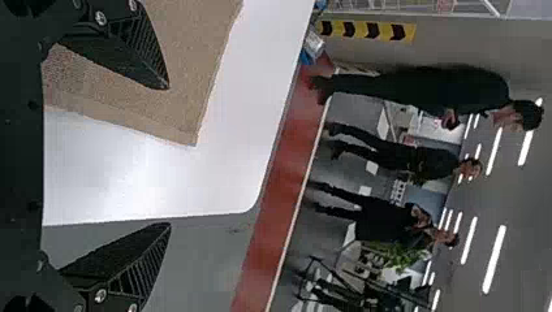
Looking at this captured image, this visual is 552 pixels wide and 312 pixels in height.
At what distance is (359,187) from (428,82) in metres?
4.11

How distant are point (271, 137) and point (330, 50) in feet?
8.07

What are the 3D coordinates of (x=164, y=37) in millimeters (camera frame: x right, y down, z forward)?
(-120, -123, 292)

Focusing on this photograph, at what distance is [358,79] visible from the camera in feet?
8.56

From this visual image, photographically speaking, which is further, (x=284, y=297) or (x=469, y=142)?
(x=469, y=142)

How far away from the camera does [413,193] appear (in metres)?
11.41

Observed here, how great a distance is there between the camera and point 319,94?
2920mm

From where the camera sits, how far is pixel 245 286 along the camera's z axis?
2.50m

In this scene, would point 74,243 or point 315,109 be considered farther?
point 315,109

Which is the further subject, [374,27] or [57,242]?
[374,27]

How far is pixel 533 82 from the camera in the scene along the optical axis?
2.19m

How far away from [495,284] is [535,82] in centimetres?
416.8

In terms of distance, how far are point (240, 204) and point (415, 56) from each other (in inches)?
94.52

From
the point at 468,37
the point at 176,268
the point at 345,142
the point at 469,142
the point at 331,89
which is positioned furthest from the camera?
the point at 469,142

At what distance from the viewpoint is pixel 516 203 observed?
496.3 cm

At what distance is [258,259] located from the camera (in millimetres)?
2601

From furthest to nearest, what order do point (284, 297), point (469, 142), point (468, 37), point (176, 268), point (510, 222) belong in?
point (469, 142) → point (510, 222) → point (284, 297) → point (468, 37) → point (176, 268)

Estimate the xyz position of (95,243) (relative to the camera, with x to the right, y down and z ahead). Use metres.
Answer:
(-0.723, 0.349, 1.097)

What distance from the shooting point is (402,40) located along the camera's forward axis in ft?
7.22

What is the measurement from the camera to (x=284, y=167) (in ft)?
8.57

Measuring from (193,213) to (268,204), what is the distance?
84.13 inches

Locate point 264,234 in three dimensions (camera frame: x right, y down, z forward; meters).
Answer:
(-0.140, 0.731, 2.585)

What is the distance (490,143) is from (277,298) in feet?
26.25
